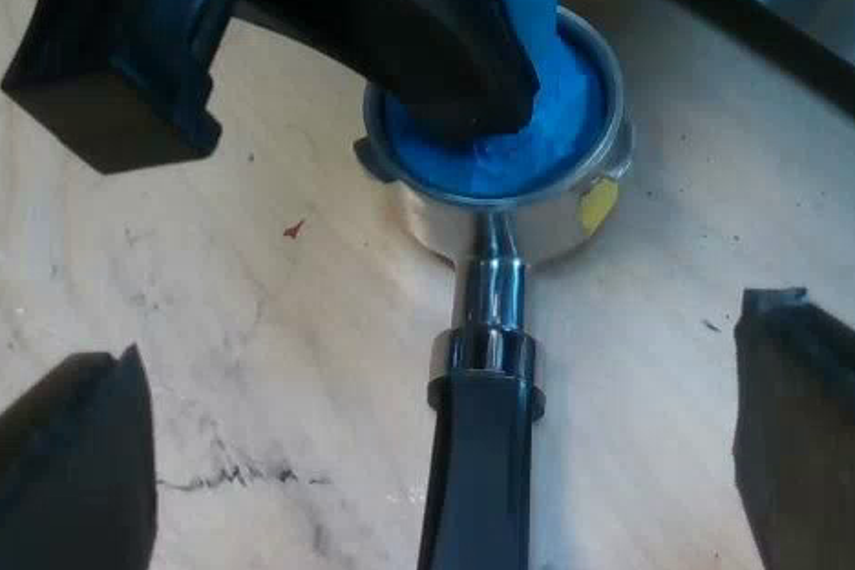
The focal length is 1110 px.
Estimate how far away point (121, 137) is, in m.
0.147
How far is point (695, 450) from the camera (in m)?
0.254
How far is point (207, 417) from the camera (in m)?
0.260
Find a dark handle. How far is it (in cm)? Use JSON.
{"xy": [479, 479], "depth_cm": 22.7}
